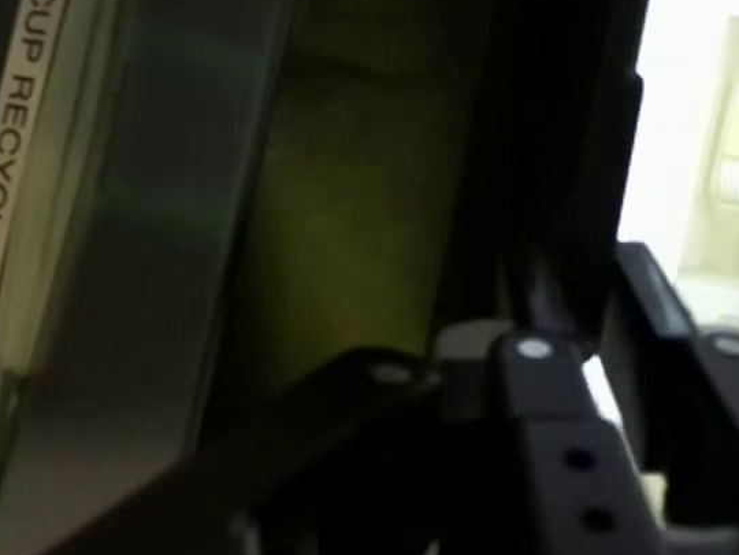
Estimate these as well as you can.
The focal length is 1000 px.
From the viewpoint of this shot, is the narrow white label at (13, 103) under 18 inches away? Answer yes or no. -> Yes
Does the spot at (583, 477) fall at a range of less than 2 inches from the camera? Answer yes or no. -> No
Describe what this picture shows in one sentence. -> A black robot gripper is in front of a dark opening with a dim yellowish-green interior, with a partly visible printed label at the left and a bright area at the right.
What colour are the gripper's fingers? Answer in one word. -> Black
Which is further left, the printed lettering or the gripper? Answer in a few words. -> The printed lettering
